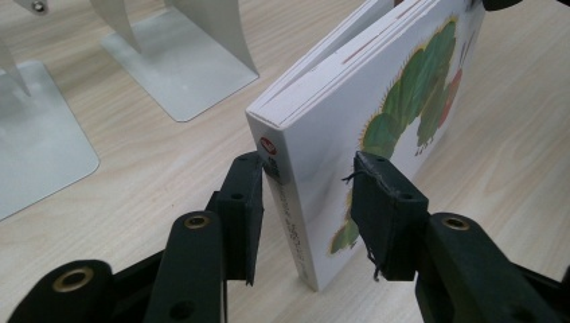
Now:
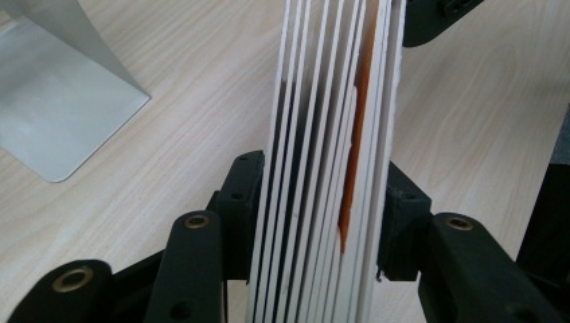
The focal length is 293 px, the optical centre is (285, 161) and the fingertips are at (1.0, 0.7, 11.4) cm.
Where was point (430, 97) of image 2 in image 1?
[495, 119]
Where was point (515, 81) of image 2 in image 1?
out of view
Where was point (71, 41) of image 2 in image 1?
[208, 27]
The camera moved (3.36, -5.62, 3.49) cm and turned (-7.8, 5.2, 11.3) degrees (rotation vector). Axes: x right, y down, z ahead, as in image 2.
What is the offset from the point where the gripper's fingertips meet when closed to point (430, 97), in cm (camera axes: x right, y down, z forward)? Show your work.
In image 1: (495, 119)
Lens distortion: small
With the camera's turn undone = (495, 119) rotated by (7.8, -5.2, -11.3) degrees = (449, 44)
Disparity in y = 44 - 97 = -53 px
Pixels from centre = 44 - 161 = -117 px
Depth = (focal length × move down - pixels from centre × move ahead) / disparity = (293 × (-5.62) - (-117) × 3.49) / (-53) = (-1646.66 - (-408.33)) / (-53) = -1238.33 / (-53) = 23.4 cm
Right of the camera = (x - centre x) × depth / focal length = (430 - 285) × 23.4 / 293 = 11.6 cm
Down from the camera = (y - centre y) × depth / focal length = (97 - 161) × 23.4 / 293 = -5.1 cm
From the fingertips = (right, down, depth) - fingertips = (11.6, -5.1, 23.4) - (1.0, 0.7, 11.4) = (10.6, -5.8, 12.0) cm
Would the fingertips close on that exact spot? no
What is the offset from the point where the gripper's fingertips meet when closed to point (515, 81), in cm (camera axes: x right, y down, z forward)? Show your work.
In image 1: out of view, so can't triangulate
Depth ≈ 24.7 cm
Right of the camera ≈ 19.7 cm
Down from the camera ≈ -6.9 cm
From the fingertips = (right, down, depth) - fingertips = (19.7, -6.9, 24.7) - (1.0, 0.7, 11.4) = (18.7, -7.6, 13.3) cm
Would the fingertips close on that exact spot? no
